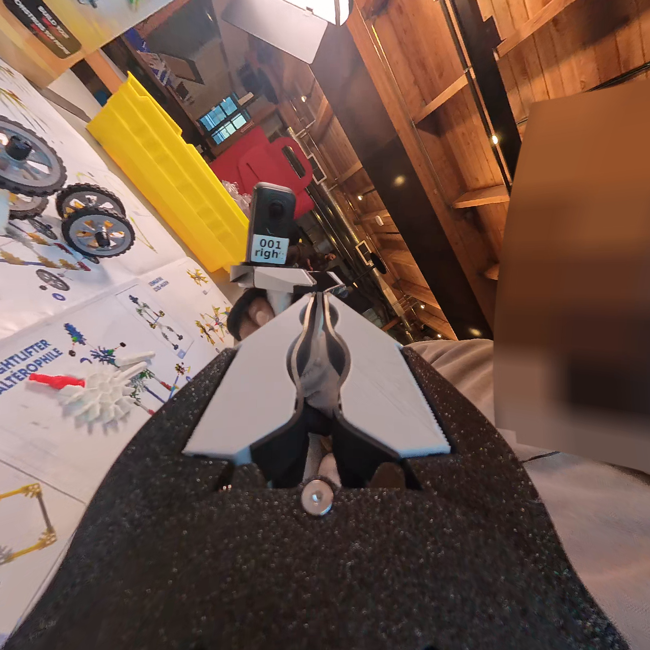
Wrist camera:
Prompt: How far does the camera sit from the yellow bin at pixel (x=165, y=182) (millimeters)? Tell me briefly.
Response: Somewhere near 433 mm.

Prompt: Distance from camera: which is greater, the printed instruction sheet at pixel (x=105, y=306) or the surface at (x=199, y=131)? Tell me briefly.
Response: The surface at (x=199, y=131), by depth.

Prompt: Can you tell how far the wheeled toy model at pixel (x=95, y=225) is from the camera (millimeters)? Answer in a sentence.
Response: The camera is 214 mm from the wheeled toy model at pixel (x=95, y=225).

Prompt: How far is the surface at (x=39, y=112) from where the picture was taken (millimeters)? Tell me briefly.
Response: Roughly 300 mm from the viewpoint.

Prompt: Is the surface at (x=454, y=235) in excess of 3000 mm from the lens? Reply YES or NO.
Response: YES

